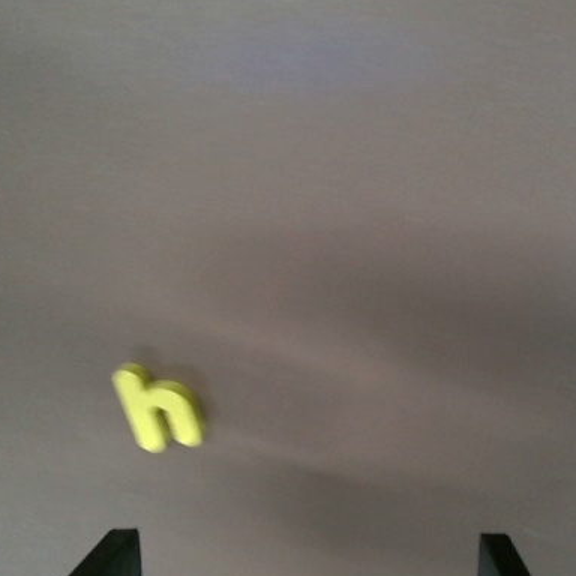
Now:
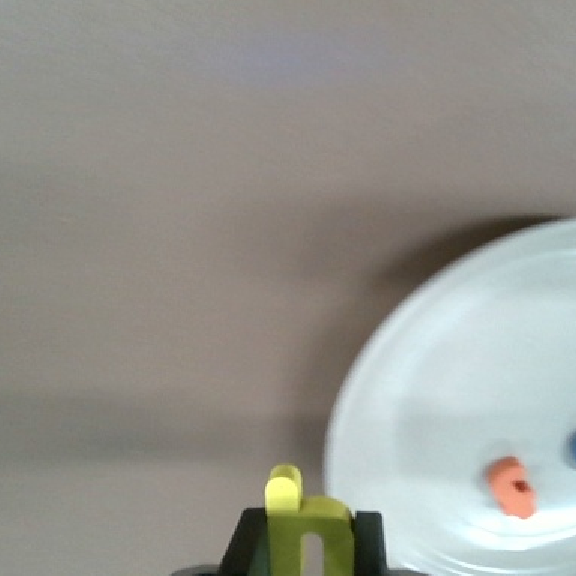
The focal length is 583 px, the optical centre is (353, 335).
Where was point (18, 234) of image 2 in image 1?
[549, 305]
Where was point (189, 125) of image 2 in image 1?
out of view
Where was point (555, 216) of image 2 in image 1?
out of view
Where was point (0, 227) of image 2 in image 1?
[537, 293]
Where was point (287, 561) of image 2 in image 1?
moved
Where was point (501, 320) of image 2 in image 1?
out of view
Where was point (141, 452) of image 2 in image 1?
[536, 535]
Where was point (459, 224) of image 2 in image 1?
out of view
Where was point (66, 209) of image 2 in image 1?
out of view
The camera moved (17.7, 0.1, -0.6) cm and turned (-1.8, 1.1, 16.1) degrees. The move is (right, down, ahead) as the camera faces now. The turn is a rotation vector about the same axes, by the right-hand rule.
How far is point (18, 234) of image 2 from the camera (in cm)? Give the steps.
Same point in image 1: (549, 305)
Lens distortion: small
Without the rotation = (549, 305) rotated by (1.8, -1.1, -16.1) degrees = (519, 236)
Shift in x = 519 − 18 = 501 px
Pixels from centre = 519 − 353 = 166 px
Depth = (focal length × move right − pixels from centre × move ahead) ÷ shift = (583 × 17.7 − 166 × (-0.6)) ÷ 501 = (10319.1 − (-99.6)) ÷ 501 = 10418.7 ÷ 501 = 20.8 cm
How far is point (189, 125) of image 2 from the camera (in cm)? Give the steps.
Same point in image 1: out of view, so can't triangulate
Estimated depth ≈ 19.7 cm
